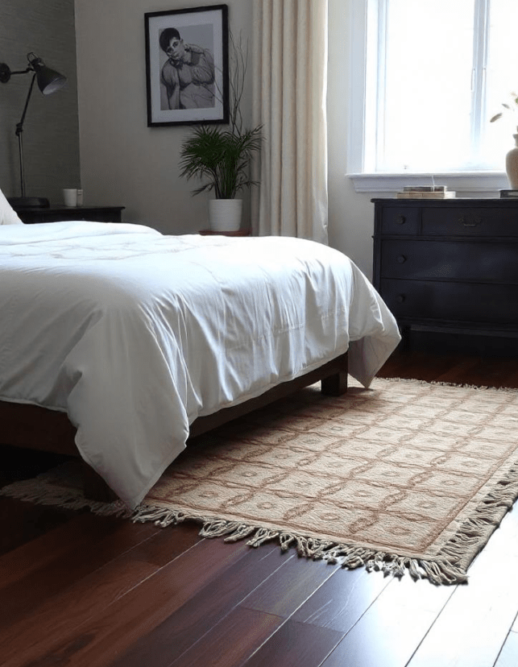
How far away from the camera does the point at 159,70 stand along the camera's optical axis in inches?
204

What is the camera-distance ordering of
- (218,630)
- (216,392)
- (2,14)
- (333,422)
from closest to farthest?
1. (218,630)
2. (216,392)
3. (333,422)
4. (2,14)

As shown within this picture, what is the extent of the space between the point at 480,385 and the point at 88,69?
11.0ft

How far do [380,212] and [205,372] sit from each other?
216 centimetres

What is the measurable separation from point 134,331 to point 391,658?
3.09 ft

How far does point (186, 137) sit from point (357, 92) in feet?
3.64

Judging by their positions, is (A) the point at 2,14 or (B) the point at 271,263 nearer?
(B) the point at 271,263

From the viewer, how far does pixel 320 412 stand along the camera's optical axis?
10.0 ft

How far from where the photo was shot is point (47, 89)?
4528 millimetres

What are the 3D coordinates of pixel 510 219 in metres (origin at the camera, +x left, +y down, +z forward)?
(-1.14, -0.52, 3.91)

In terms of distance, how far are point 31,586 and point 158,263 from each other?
987 mm

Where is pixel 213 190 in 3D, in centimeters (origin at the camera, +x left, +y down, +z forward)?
(27, -85, 513)

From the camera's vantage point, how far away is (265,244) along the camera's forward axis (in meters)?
3.03

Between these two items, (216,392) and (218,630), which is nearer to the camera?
(218,630)

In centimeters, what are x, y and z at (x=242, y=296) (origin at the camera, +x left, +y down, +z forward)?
(5, -11, 248)

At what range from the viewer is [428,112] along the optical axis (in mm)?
4633

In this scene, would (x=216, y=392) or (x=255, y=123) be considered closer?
(x=216, y=392)

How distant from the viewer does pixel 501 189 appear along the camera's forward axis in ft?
13.6

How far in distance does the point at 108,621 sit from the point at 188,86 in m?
4.05

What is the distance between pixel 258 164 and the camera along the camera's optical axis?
492 centimetres

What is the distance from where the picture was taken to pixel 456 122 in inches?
180

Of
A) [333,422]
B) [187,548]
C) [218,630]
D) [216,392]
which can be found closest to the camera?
[218,630]

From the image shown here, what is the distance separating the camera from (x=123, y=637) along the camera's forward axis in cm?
153
